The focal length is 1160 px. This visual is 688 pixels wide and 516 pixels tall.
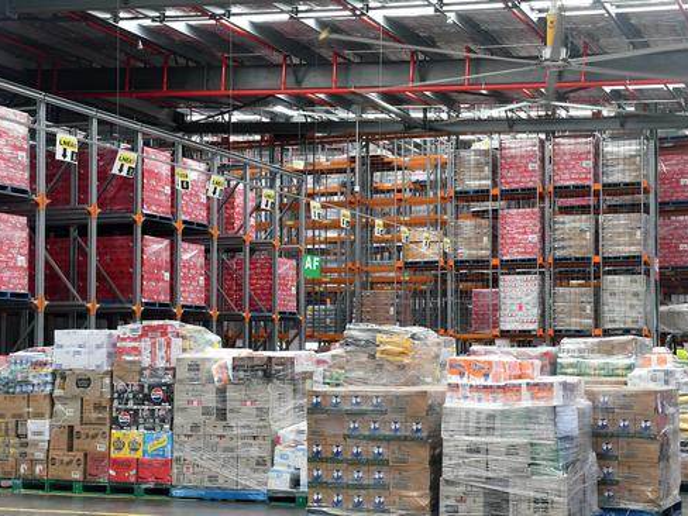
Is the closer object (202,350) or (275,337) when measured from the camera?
(202,350)

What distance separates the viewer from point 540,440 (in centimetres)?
892

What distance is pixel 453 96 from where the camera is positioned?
25.9 metres

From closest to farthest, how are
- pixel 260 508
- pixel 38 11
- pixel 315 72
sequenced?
pixel 260 508
pixel 38 11
pixel 315 72

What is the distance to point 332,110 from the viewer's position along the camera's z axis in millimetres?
27695

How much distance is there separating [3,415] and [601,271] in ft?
44.8

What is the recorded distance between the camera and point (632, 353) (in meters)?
13.0

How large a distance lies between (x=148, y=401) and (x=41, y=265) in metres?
6.86

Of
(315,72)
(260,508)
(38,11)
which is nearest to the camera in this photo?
(260,508)

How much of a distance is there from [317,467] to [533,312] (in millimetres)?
13868

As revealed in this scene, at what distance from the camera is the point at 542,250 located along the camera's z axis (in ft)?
76.7

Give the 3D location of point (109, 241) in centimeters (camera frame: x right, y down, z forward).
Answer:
(-405, -28, 2009)

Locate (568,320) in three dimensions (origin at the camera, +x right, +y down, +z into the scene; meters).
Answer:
(4.41, 1.23, 22.70)

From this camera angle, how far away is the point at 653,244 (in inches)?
898

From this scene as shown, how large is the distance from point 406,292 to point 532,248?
198 inches

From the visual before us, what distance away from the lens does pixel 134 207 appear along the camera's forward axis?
64.6 ft

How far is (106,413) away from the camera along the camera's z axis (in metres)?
11.7

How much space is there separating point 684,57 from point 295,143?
11869 millimetres

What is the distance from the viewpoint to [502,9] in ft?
65.3

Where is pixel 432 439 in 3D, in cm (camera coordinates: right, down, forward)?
(73, 150, 962)

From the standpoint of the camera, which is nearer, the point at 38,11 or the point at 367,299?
the point at 38,11

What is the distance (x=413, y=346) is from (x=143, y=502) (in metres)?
2.98

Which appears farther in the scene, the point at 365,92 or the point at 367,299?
the point at 367,299
